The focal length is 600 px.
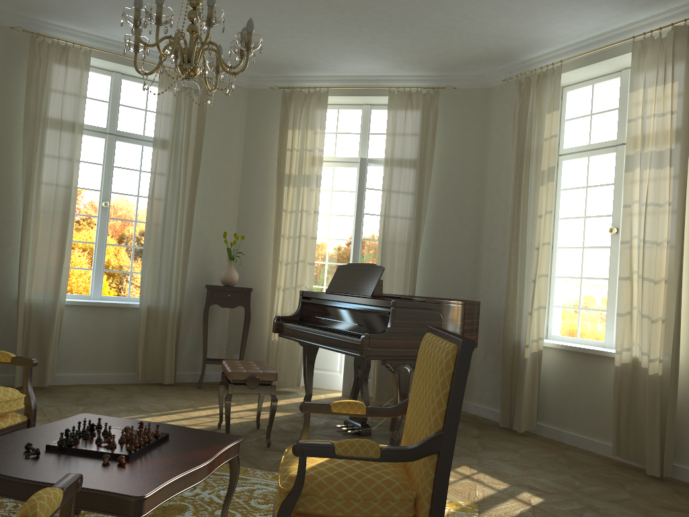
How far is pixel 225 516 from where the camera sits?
9.09 ft

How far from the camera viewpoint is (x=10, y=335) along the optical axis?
585 centimetres

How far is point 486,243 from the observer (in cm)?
632

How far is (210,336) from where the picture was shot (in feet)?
22.7

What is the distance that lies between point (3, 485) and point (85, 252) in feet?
15.7

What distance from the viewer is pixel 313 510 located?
2.07 metres

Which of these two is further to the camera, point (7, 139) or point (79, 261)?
point (79, 261)

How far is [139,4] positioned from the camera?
2.83 meters

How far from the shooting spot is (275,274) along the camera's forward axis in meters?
6.80

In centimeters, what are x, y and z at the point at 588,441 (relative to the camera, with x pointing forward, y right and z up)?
(507, 207, -156)

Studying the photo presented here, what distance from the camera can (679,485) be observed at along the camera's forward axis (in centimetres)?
426

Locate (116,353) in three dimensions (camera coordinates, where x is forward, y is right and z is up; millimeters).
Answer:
(6372, -2432, -1010)

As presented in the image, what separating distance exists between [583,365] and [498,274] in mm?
1300

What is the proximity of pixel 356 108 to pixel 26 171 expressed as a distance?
3.62 metres

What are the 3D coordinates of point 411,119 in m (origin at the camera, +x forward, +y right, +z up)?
(6.52, 0.73, 1.52)

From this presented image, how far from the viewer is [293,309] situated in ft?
21.9

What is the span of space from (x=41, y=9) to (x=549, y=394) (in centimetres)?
594

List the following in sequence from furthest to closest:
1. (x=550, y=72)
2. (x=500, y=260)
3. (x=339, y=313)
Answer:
(x=500, y=260), (x=550, y=72), (x=339, y=313)

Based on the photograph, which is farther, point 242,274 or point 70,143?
point 242,274

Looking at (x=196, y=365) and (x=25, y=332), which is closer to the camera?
(x=25, y=332)

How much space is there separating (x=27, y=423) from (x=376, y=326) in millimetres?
2367

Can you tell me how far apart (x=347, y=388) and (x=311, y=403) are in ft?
13.3

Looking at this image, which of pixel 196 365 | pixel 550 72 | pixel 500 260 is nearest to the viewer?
pixel 550 72
